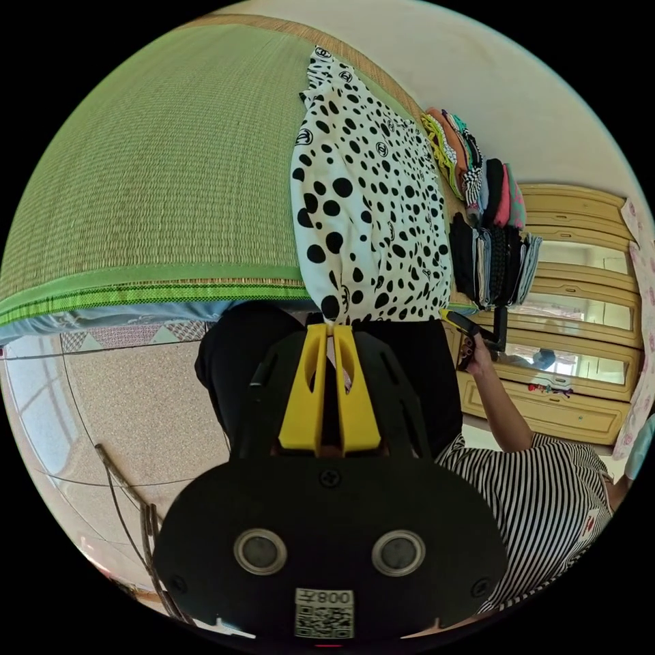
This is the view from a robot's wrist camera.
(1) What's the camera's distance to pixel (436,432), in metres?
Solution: 0.328 metres
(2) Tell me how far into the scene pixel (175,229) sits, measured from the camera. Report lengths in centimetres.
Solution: 12.0 centimetres
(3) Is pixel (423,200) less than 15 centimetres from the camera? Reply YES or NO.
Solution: NO
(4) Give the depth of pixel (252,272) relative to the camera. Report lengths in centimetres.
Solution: 16.9 centimetres
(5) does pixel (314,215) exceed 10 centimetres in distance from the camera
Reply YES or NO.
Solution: YES
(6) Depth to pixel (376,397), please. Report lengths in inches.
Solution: 3.0 inches
